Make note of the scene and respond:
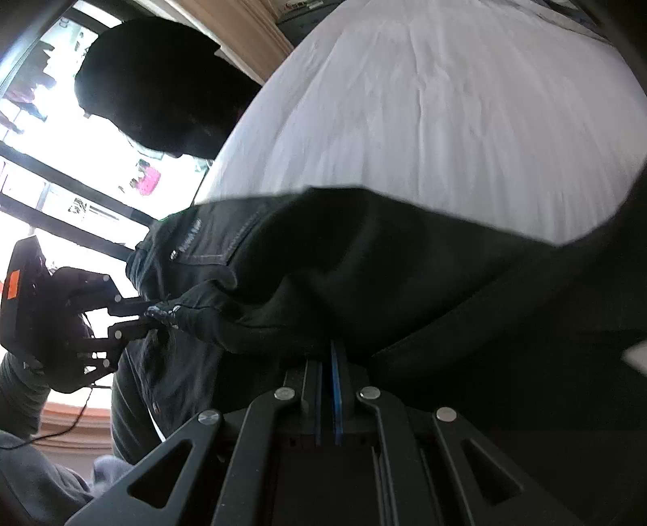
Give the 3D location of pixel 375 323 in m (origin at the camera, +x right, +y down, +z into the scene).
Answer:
(0.026, 0.021, 0.123)

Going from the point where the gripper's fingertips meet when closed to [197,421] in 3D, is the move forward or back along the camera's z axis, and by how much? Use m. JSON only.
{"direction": "back", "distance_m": 0.069}

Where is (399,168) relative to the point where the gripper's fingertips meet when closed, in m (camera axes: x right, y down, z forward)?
(0.065, -0.137, 0.066)

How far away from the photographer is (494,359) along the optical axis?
0.372 ft

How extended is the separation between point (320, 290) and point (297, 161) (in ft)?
0.612

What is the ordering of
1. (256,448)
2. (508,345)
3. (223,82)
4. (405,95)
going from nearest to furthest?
1. (256,448)
2. (508,345)
3. (405,95)
4. (223,82)

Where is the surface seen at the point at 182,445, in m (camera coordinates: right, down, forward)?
(-0.039, 0.045, 0.050)

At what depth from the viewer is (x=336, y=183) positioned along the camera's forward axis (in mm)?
220

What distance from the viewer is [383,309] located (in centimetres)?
12.3

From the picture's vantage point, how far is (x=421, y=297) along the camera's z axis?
0.122 metres

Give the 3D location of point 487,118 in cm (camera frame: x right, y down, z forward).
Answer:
(16.0, -16.1, 16.5)

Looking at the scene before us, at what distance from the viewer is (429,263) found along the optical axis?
0.127 m

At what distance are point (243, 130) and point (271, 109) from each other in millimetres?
57

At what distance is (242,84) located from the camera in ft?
2.827

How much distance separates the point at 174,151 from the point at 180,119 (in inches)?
5.79

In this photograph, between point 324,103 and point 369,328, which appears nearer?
point 369,328

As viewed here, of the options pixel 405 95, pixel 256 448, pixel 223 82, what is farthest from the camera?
pixel 223 82

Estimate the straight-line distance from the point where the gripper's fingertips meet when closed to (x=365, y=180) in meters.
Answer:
0.154

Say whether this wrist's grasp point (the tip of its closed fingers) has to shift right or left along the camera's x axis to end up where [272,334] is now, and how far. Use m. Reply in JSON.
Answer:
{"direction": "left", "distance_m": 0.026}

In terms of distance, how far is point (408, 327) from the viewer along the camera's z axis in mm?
121

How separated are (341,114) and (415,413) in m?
0.297

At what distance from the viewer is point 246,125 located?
1.096 ft

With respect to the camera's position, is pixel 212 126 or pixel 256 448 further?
pixel 212 126

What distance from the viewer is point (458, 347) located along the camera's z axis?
11.2 centimetres

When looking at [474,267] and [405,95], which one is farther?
[405,95]

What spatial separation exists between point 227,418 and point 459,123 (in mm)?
278

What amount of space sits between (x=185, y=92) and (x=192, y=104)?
67mm
